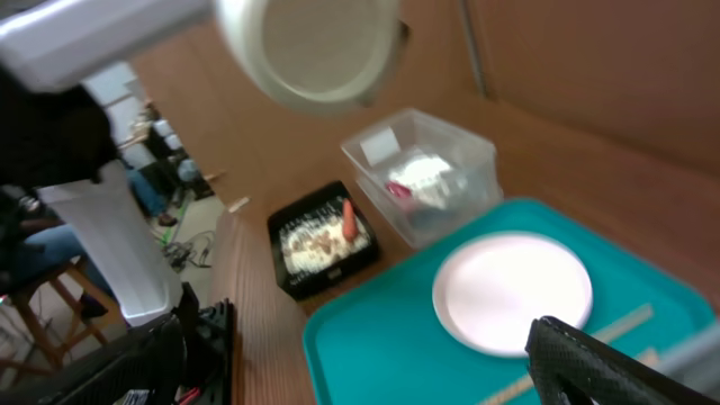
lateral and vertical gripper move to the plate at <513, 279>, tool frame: Right by 204 mm, then down by 221 mm
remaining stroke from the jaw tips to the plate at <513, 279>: 321 mm
